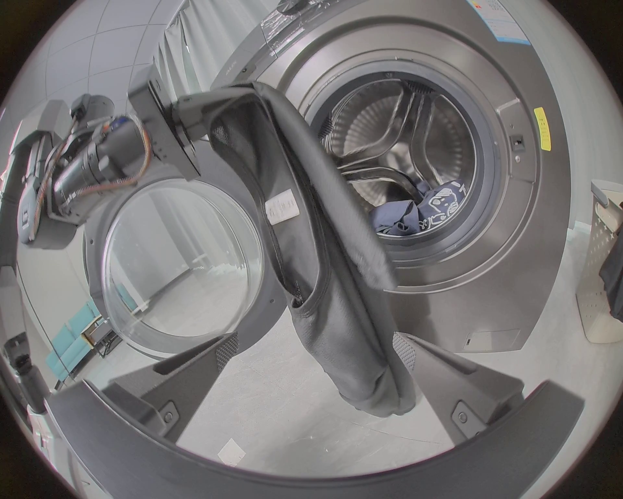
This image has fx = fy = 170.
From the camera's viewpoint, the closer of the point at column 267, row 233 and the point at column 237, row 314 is the point at column 267, row 233.
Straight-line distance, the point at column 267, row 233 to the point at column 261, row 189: 4.2 cm.
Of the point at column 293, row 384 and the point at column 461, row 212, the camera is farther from the point at column 293, row 384.
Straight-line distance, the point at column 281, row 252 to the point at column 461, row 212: 30.5 cm.
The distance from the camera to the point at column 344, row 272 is 12.9 cm.
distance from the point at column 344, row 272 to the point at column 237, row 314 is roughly 27.5 cm
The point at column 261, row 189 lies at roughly 14.5 cm from the camera.
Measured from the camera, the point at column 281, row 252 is 15.4 cm away.
